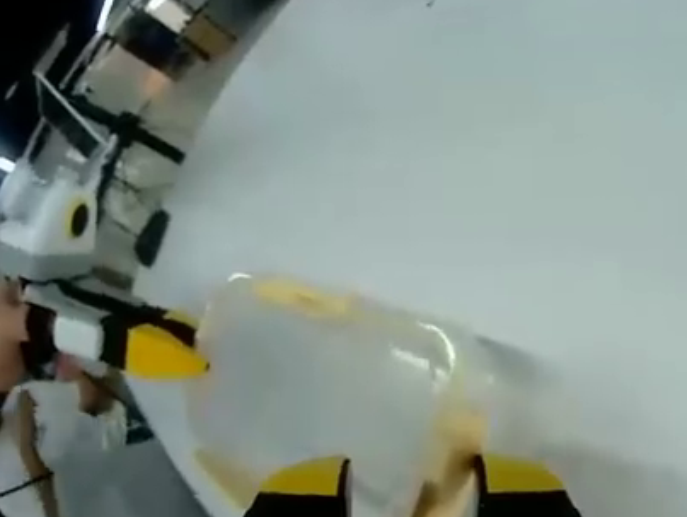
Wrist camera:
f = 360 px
From the lens, the point at (x=675, y=347) is about 10.8 cm away.
Of the two, the point at (x=345, y=38) and the point at (x=127, y=130), the farther is the point at (x=127, y=130).
In camera coordinates, the point at (x=147, y=65) has a depth of 379.4 cm.
The straight-line distance between the point at (x=127, y=130) and the point at (x=612, y=65) is 89.5 cm.
The scene depth at the point at (x=225, y=77) is 312.3 cm.
Comparing the point at (x=612, y=65) with the point at (x=307, y=130), the object at greater depth is the point at (x=307, y=130).
